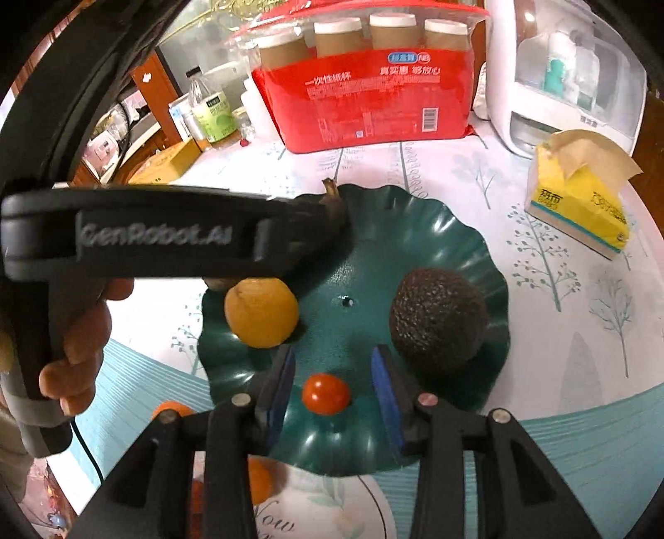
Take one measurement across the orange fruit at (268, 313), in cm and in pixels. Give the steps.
Real span ~ 5.1 cm
Opposite edges: (224, 313), (298, 313)
Apparent span = 298 - 224 = 74 px
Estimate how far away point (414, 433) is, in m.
0.063
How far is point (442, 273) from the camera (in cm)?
13.4
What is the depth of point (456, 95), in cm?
22.7
